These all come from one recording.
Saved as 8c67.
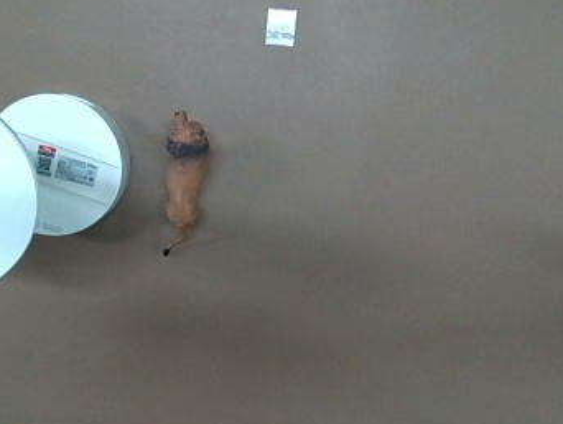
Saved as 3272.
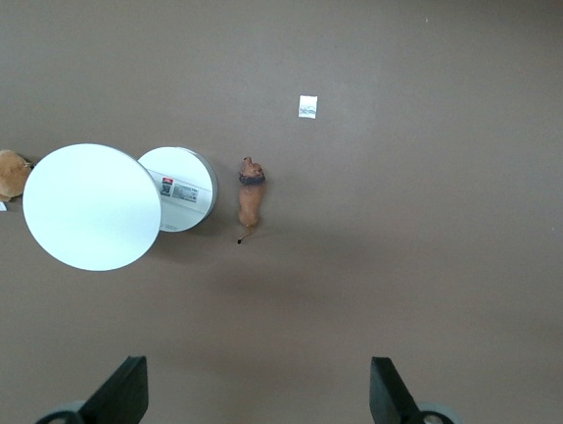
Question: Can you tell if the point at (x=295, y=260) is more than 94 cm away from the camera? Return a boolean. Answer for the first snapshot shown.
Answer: False

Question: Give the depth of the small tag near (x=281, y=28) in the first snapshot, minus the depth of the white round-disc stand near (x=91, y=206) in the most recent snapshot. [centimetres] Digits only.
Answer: 20.2

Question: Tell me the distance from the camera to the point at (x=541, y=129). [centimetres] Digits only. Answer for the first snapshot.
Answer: 56.5

